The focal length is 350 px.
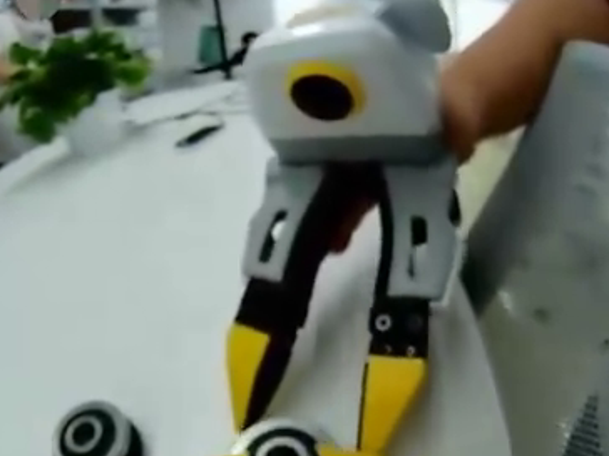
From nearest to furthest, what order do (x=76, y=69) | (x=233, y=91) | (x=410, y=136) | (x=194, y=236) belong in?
(x=410, y=136) < (x=194, y=236) < (x=76, y=69) < (x=233, y=91)

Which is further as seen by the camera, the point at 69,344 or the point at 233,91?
the point at 233,91

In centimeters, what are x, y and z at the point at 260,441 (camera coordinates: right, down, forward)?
(-1.6, 8.1, 11.7)

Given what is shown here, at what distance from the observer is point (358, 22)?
0.108 meters

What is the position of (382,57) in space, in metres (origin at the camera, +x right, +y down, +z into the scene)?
(0.027, -0.059, 0.110)

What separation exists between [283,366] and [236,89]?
1243 mm

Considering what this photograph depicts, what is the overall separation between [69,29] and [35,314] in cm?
350.3

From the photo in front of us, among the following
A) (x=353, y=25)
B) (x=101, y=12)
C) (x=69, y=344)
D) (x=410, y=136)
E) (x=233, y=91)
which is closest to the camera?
(x=353, y=25)

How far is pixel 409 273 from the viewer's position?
132mm

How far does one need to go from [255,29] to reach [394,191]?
4.937 metres

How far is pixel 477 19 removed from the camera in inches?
146.50

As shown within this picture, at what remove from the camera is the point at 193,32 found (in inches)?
157.59

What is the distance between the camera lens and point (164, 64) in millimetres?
4189

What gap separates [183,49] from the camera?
409.8cm

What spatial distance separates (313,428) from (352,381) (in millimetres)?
43

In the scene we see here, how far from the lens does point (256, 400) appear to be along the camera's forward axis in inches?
5.40

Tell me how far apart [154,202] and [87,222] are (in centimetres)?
8.3

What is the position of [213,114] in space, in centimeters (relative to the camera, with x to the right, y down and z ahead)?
(-21.1, -27.9, 80.6)

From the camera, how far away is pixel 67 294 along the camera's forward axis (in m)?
0.235

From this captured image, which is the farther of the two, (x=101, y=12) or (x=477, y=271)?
(x=101, y=12)

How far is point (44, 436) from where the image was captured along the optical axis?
0.126m

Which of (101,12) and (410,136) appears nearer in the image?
(410,136)

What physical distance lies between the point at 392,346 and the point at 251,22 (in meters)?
5.017
